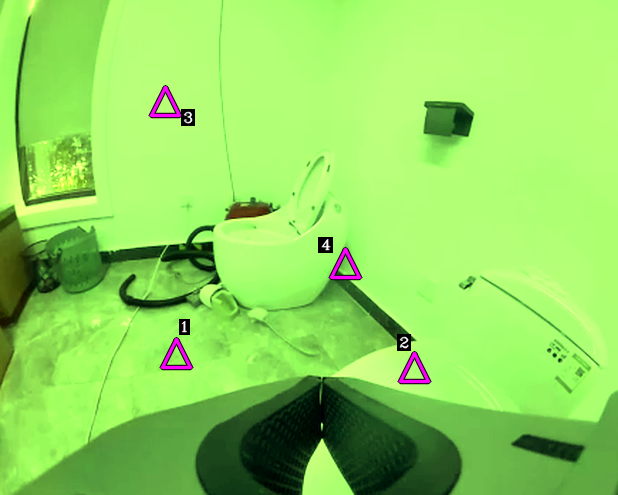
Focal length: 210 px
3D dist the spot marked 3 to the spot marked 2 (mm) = 1834
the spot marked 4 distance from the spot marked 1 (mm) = 1110
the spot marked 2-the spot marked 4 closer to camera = spot marked 2
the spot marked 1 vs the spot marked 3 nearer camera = spot marked 1
